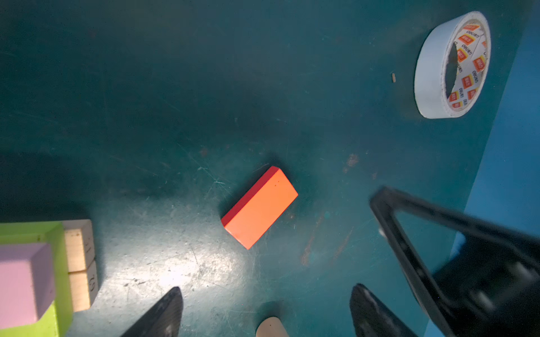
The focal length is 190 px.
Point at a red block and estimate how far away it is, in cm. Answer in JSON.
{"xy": [256, 212], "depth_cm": 14.8}
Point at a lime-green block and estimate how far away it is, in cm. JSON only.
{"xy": [51, 322], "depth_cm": 9.9}
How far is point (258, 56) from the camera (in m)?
0.137
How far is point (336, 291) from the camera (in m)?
0.233
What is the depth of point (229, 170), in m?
0.147
